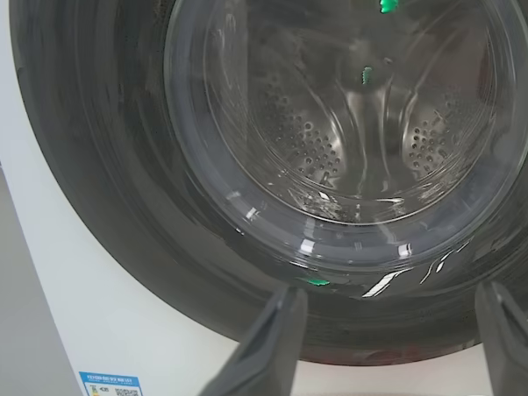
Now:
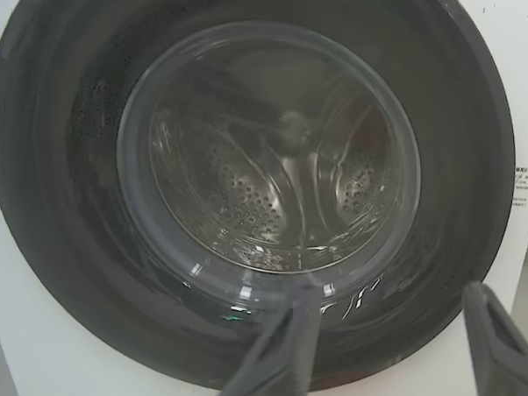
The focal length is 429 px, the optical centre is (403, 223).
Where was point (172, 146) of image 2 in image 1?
[228, 62]
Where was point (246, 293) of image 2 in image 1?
[307, 247]
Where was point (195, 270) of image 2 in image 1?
[250, 214]
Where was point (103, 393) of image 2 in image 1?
[146, 339]
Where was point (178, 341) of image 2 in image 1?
[228, 293]
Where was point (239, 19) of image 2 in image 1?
out of view
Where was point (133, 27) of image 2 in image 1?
out of view
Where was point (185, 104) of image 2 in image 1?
[245, 7]
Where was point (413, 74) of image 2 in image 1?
out of view
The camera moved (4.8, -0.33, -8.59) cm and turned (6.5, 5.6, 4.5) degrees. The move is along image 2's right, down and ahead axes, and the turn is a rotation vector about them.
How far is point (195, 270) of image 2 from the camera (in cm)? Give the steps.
Match in image 1: (250, 214)
Lens distortion: small
With the camera's turn undone = (250, 214) rotated by (-6.5, -5.6, -4.5) degrees = (202, 278)
Disparity in y = 278 - 270 = 8 px, too small to triangulate
Estimated depth ≈ 48.7 cm
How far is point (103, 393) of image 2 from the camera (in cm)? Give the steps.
Match in image 1: (146, 339)
Lens distortion: too large to triangulate
Estimated depth ≈ 50.6 cm
